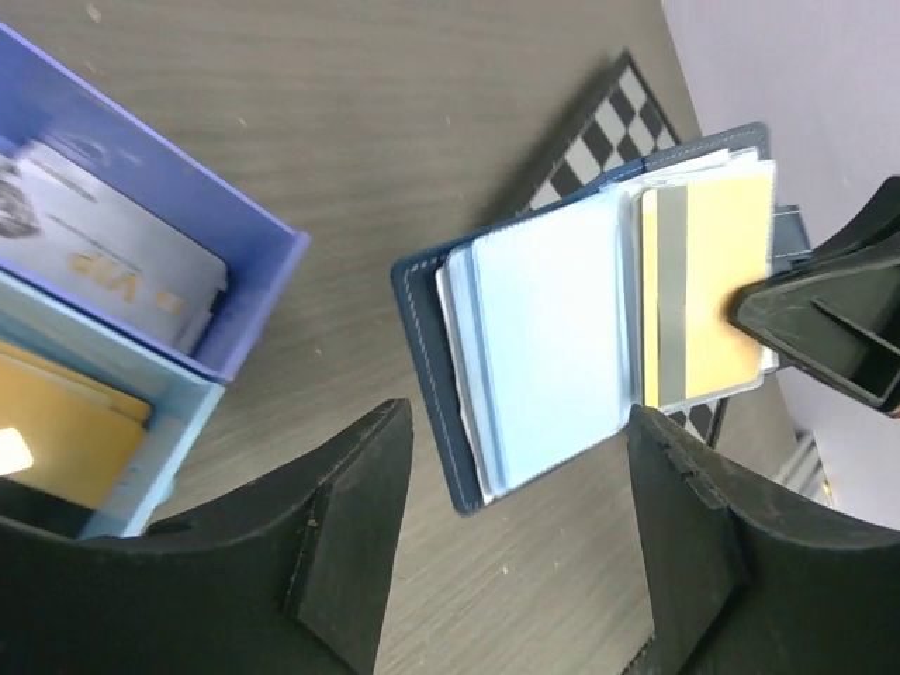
[request] How far is the silver card at (87, 246) displaced sideways from the gripper fingers in centimeters?
[reply] Left by 18.2 cm
[request] How far would the fingers have to move in a straight line to touch the orange-gold card at (31, 422) in centimeters?
[reply] About 20.2 cm
[request] Lateral shift needed to align the end effector with the pale blue-white card at (551, 345) in centimeters?
[reply] Right by 1.1 cm
[request] Project the fingertip-to-pale blue-white card at (551, 345) vector onto the approach axis: how long is it in centimeters?
[reply] About 5.1 cm
